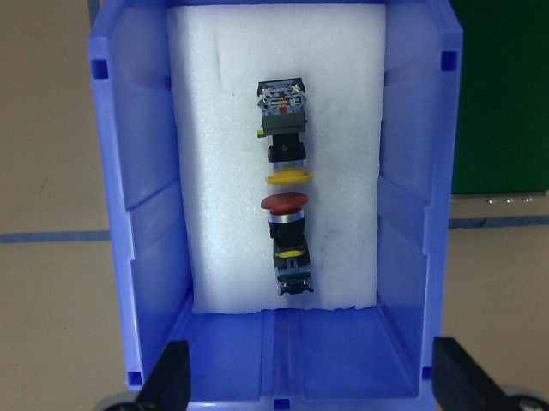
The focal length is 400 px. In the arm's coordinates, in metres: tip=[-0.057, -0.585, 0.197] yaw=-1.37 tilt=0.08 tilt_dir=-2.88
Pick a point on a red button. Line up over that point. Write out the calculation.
Red button: pixel (288, 244)
Going straight down, the gripper lands at: (292, 242)
Error right in the picture: about -0.003 m
Error up in the picture: about -0.001 m
Picture right, in the arm's axes = (cos(yaw), sin(yaw)) = (cos(-1.37), sin(-1.37)) = (0.199, -0.980)
Picture up, in the arm's axes = (-sin(yaw), cos(yaw)) = (0.980, 0.199)
Move = error right * picture right + error up * picture up = -0.003 * (0.199, -0.980) + (-0.001) * (0.980, 0.199) = (-0.002, 0.003) m
Target = tip + move = (-0.057, -0.585) + (-0.002, 0.003) = (-0.059, -0.582) m
Distance to move = sqrt((-0.002)^2 + 0.003^2) = 0.004 m
Already lined up (within 0.02 m)? 0.004 < 0.02, so yes
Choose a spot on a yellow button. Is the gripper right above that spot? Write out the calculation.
Yellow button: pixel (283, 136)
Going straight down, the gripper lands at: (292, 242)
Error right in the picture: about -0.006 m
Error up in the picture: about 0.083 m
Picture right, in the arm's axes = (cos(yaw), sin(yaw)) = (cos(-1.37), sin(-1.37)) = (0.199, -0.980)
Picture up, in the arm's axes = (-sin(yaw), cos(yaw)) = (0.980, 0.199)
Move = error right * picture right + error up * picture up = -0.006 * (0.199, -0.980) + 0.083 * (0.980, 0.199) = (0.080, 0.022) m
Target = tip + move = (-0.057, -0.585) + (0.080, 0.022) = (0.023, -0.563) m
Distance to move = sqrt(0.080^2 + 0.022^2) = 0.083 m
Lined up (within 0.02 m)? 0.083 >= 0.02, so no
